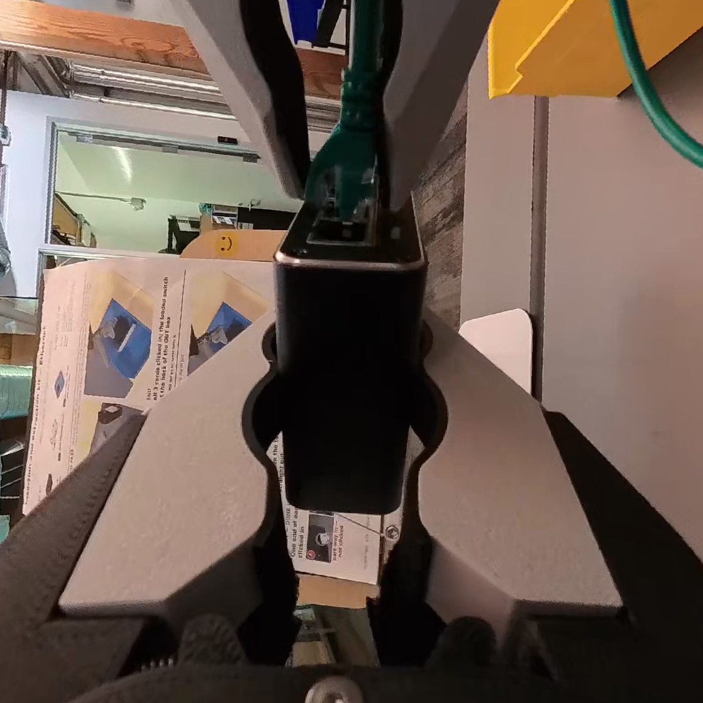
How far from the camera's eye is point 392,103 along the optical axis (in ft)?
0.293

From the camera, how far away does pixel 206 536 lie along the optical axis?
0.072 meters

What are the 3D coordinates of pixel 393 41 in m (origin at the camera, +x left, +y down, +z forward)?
(-0.007, -0.052, 0.085)

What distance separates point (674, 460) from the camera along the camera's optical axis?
32.8cm

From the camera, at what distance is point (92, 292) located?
51.5 cm

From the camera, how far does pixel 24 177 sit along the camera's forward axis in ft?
12.152

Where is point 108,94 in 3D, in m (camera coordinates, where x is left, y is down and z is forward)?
(2.111, -2.231, 4.412)

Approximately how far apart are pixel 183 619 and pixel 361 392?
52 mm

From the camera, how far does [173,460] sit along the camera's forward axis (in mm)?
84

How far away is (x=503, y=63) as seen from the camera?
0.386m

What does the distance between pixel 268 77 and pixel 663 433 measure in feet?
1.143

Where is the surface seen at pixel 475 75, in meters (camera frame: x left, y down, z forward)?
(-0.158, -0.352, 0.648)

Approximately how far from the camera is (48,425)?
0.548 meters

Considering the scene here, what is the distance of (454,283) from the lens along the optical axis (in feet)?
7.832
